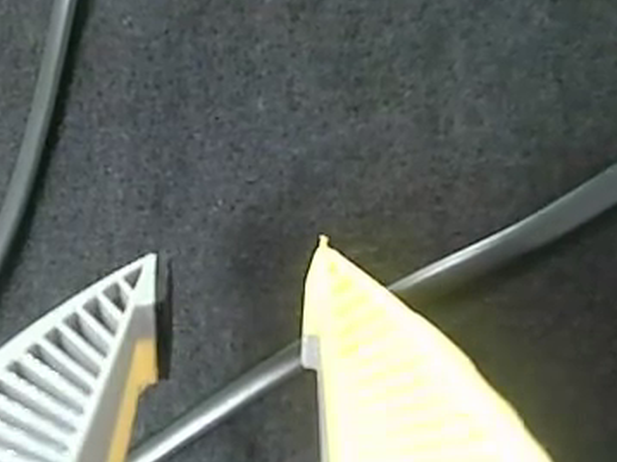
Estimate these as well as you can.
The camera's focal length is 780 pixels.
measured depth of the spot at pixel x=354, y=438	9.1 cm.
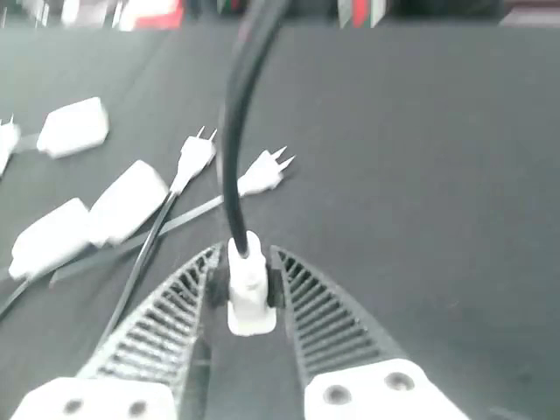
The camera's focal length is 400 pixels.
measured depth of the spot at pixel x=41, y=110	41.5 cm.
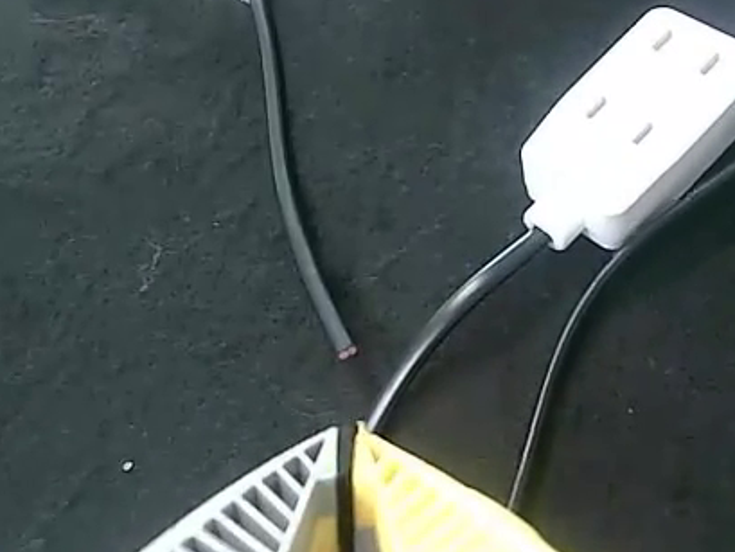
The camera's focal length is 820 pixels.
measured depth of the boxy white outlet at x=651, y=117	16.4 cm.
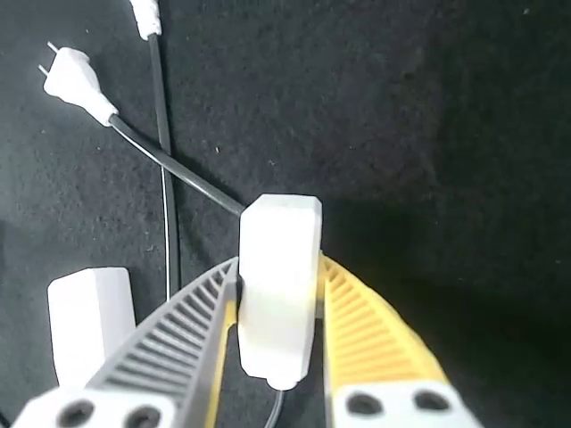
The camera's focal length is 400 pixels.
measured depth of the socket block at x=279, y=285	11.5 cm.
